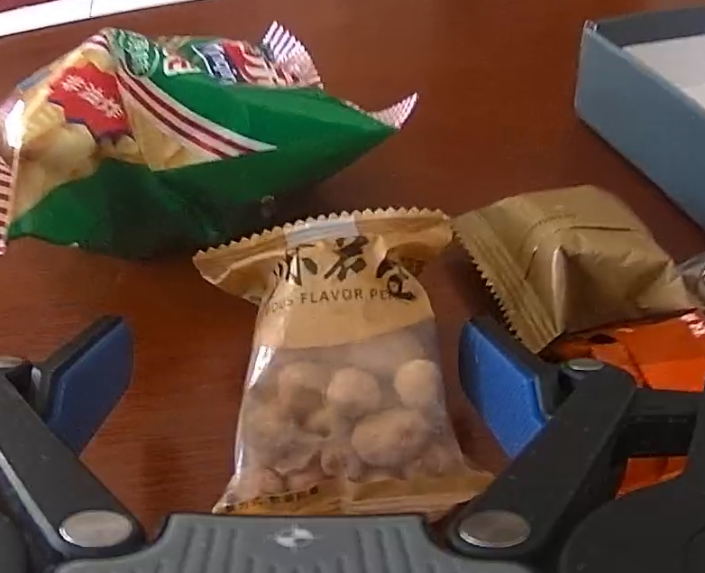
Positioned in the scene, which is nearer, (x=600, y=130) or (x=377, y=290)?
(x=377, y=290)

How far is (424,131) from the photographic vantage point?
27.5 cm

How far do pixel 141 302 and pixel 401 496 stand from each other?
11.7cm

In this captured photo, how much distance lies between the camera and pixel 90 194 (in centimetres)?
17.8

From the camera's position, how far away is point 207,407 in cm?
18.3

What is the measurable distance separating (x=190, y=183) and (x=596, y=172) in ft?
0.51

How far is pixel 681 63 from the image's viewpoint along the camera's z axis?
0.923 ft

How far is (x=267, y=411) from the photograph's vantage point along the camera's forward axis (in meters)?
0.14

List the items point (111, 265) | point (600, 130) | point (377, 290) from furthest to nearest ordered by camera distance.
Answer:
point (600, 130), point (111, 265), point (377, 290)

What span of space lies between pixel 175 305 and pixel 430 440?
106 millimetres

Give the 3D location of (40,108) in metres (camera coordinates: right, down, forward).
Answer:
(-0.090, -0.049, 0.174)

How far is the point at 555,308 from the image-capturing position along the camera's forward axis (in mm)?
176

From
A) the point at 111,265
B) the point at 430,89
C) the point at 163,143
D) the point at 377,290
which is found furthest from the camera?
the point at 430,89

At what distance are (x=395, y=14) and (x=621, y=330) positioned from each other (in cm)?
24.9

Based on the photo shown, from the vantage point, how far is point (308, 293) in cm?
14.6

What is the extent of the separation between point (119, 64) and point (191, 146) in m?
0.03

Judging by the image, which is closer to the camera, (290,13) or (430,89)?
(430,89)

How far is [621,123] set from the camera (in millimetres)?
240

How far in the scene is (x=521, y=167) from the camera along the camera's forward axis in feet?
0.84

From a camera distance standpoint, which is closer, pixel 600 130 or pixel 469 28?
pixel 600 130

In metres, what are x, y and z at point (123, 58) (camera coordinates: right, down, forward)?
(-0.070, -0.069, 0.189)

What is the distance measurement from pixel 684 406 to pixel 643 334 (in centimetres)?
7.8

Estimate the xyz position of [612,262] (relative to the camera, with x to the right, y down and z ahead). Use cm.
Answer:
(7.3, -0.5, 17.9)
